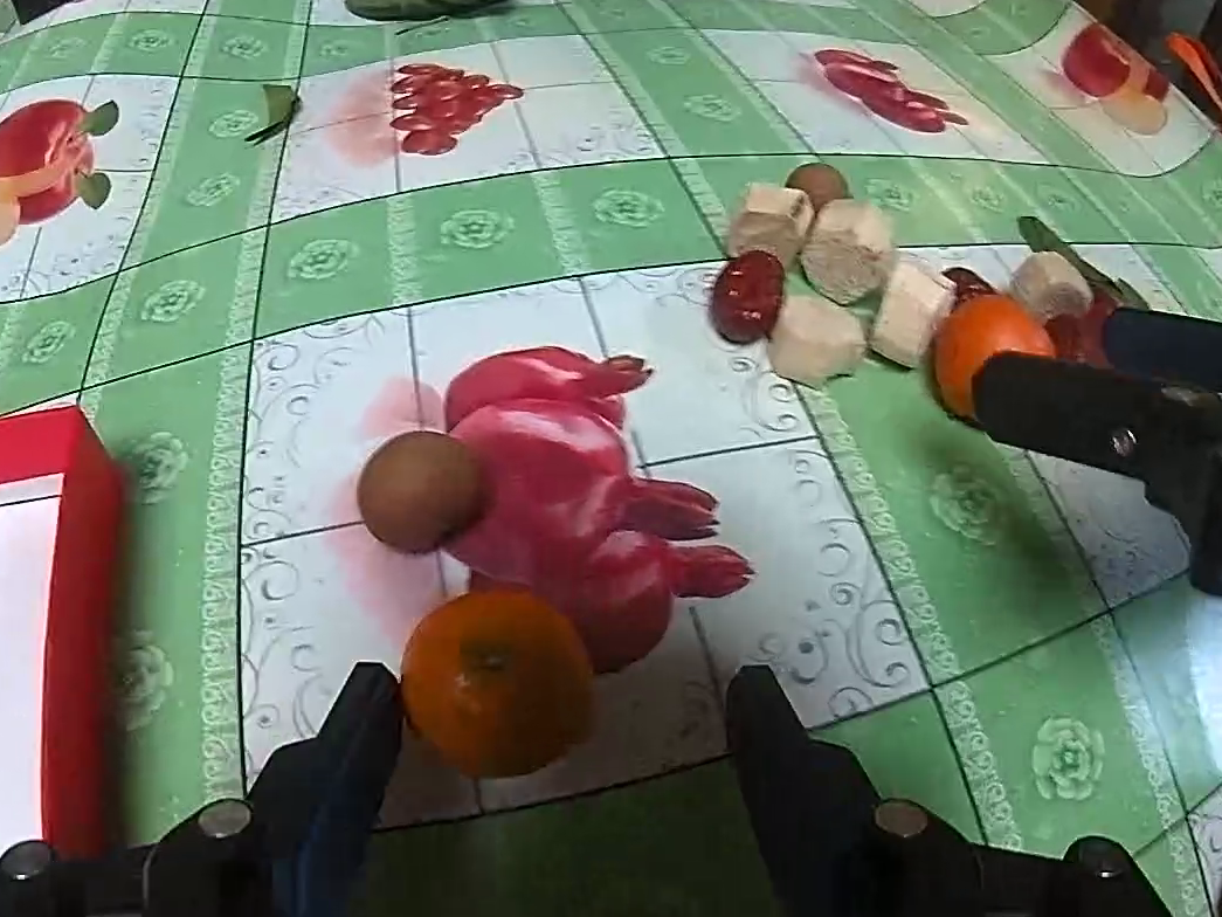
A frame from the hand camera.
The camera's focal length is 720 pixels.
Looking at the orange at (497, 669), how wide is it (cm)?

Roughly 3.0 centimetres.

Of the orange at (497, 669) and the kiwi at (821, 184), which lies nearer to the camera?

The orange is closer.

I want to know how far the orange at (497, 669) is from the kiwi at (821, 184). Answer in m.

My estimate is 0.173 metres.

